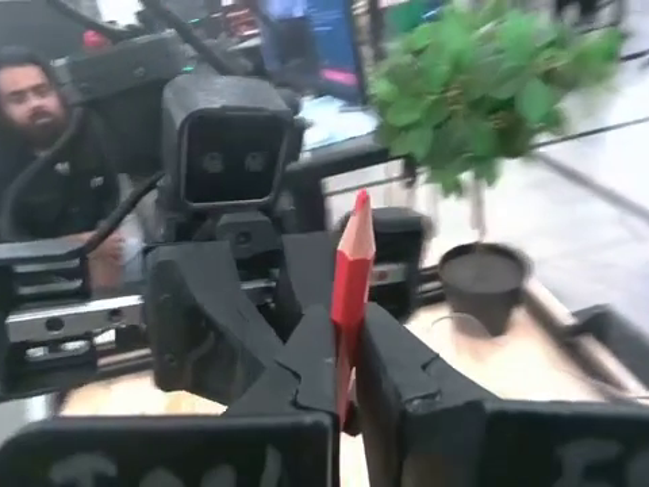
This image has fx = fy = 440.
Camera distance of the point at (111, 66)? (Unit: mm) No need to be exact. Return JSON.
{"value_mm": 200}
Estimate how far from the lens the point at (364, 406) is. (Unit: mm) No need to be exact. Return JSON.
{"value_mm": 87}
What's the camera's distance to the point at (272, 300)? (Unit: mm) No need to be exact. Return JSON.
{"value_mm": 187}
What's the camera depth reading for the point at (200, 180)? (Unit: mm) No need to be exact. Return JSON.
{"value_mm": 183}
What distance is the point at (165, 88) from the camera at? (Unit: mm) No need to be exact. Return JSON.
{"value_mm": 198}
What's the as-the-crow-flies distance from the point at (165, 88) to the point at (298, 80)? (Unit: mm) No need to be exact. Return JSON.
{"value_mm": 955}
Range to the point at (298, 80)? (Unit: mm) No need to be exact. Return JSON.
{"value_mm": 1093}
